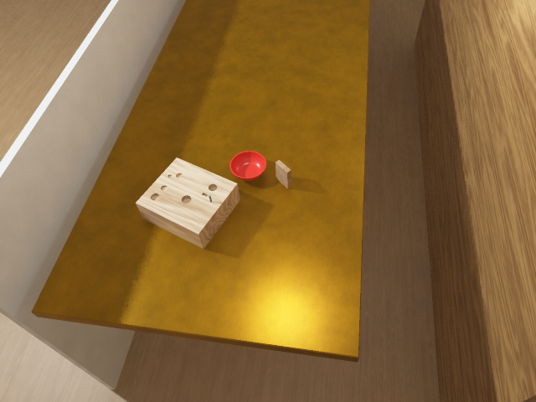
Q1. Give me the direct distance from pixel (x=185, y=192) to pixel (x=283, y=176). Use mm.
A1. 229

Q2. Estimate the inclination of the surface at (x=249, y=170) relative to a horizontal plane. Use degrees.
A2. 0

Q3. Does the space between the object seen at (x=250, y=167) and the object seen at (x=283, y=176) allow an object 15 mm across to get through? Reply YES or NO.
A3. YES

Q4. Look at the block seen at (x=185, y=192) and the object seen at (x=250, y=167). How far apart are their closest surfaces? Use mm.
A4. 38

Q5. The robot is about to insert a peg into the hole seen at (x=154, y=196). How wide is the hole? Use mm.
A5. 19

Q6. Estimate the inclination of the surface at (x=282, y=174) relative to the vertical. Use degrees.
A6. 1

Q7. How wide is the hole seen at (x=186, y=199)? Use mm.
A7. 22

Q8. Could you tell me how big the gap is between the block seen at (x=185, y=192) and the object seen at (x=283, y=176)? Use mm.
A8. 106

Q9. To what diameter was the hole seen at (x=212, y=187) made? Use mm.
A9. 20

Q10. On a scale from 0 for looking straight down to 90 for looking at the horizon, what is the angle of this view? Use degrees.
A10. 36

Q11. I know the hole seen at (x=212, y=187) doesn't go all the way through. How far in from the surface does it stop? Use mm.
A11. 11

